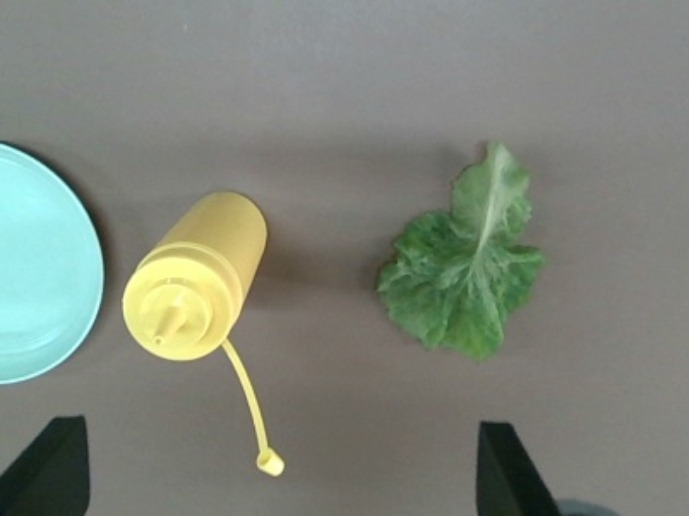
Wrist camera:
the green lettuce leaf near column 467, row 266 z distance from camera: 50.8cm
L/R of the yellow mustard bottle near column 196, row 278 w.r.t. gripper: left
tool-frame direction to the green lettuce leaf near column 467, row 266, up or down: down
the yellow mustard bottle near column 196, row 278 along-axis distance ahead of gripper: 19.7cm
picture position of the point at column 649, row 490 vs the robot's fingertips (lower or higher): lower
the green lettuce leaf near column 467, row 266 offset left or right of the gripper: 11.6cm to the right
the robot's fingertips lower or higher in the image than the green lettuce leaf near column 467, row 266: lower
